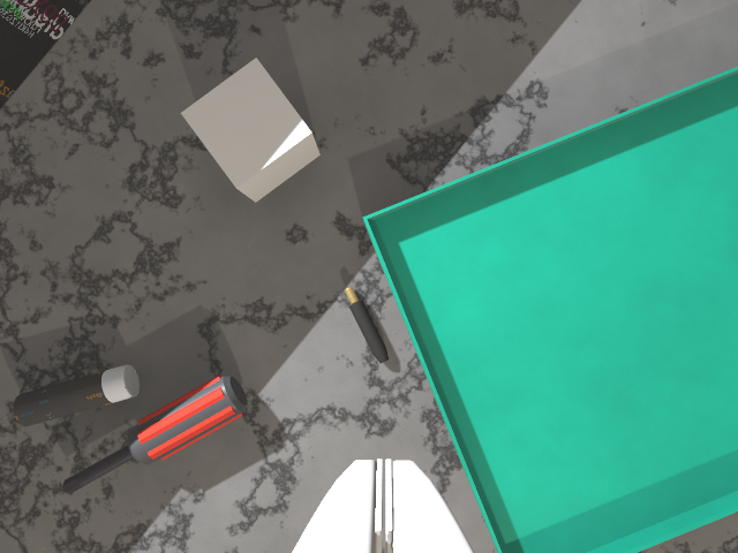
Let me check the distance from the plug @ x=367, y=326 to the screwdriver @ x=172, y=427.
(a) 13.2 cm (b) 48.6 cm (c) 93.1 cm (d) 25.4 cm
a
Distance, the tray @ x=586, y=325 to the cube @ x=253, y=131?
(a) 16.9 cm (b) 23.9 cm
b
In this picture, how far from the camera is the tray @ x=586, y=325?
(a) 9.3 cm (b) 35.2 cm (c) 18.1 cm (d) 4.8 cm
b
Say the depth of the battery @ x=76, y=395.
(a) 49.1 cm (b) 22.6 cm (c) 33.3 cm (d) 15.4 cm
c
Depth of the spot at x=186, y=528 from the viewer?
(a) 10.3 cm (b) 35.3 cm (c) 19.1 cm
b
